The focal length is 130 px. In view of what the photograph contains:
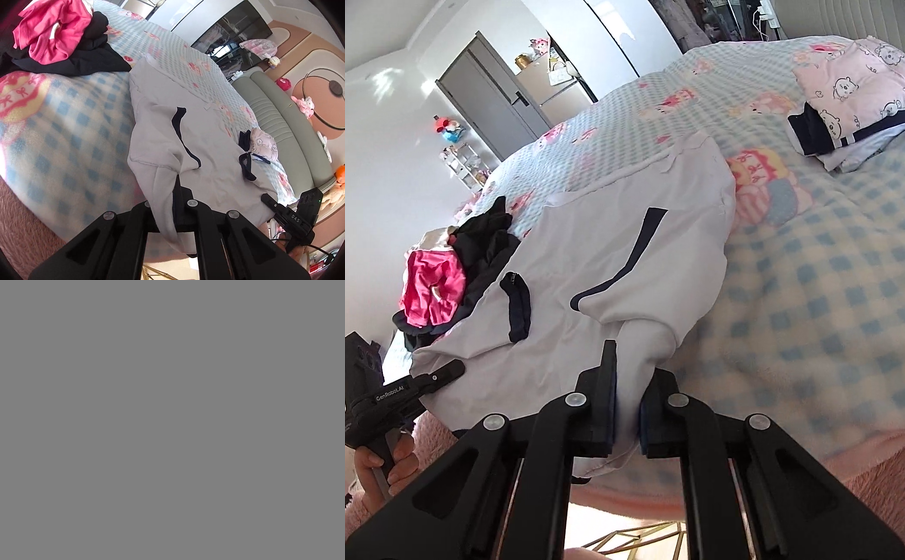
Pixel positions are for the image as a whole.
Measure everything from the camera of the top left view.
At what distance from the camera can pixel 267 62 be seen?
3.847 feet

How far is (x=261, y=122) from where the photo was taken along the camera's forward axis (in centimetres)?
93.6

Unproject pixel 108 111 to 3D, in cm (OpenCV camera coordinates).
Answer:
(-8.8, -4.5, 17.4)

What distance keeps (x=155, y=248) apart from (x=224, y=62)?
8.207ft

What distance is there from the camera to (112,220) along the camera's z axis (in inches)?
2.39

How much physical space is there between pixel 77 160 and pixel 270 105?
1.39 m

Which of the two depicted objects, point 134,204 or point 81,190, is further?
point 134,204

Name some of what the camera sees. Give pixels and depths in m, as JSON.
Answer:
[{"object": "grey-green headboard", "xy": [280, 121], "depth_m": 0.828}]

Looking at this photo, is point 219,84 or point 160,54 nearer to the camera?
point 160,54

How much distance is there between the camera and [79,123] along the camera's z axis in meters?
0.13

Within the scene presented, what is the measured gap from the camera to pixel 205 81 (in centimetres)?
76.7

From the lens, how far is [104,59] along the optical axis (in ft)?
0.75

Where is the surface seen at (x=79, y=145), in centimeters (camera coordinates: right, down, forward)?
(-10.1, 0.3, 12.5)

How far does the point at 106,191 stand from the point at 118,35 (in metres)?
0.60

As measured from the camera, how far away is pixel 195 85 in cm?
57.3

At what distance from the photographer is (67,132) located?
118mm

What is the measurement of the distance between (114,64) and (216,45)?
85.90 inches
